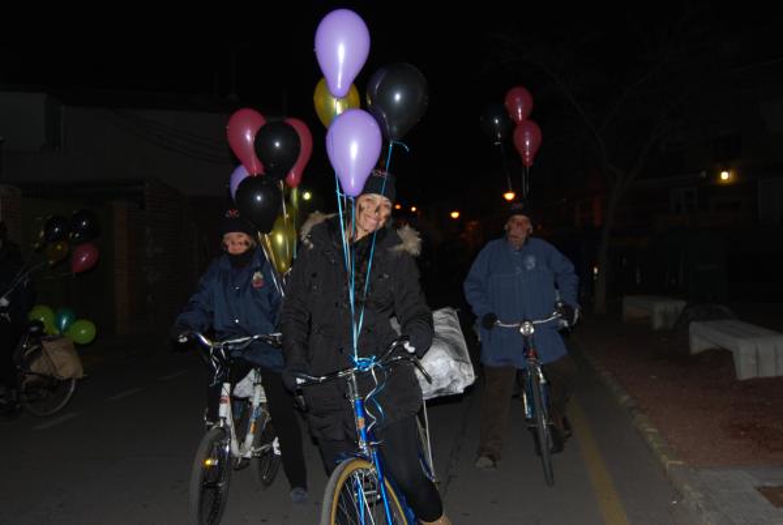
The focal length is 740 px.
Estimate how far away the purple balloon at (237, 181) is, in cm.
652.7
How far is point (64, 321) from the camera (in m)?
9.523
